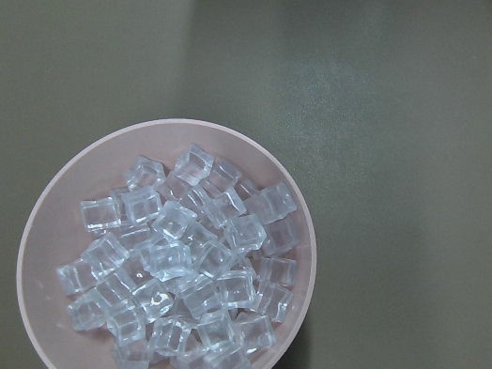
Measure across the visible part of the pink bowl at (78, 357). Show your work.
Real size ~ 19.9 cm
Opposite edges: (17, 268), (315, 268)
Size in pixels = 315 - 17 = 298 px
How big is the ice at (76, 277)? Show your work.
Real size ~ 2.3 cm
Opposite edges: (70, 263), (82, 291)
Size in pixels = sqrt((82 - 70)**2 + (291 - 263)**2) = 30 px
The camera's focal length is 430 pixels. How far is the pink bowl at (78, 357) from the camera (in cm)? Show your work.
Distance = focal length * real size / size in pixels = 430 * 19.9 / 298 = 28.7 cm
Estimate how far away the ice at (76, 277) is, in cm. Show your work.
Distance = focal length * real size / size in pixels = 430 * 2.3 / 30 = 33.0 cm
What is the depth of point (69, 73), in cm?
43.1
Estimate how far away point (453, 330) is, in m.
0.370
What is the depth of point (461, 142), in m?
0.409
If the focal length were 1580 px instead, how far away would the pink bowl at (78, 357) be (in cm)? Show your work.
Distance = focal length * real size / size in pixels = 1580 * 19.9 / 298 = 105.5 cm
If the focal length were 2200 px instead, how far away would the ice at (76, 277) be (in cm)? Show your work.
Distance = focal length * real size / size in pixels = 2200 * 2.3 / 30 = 168.7 cm
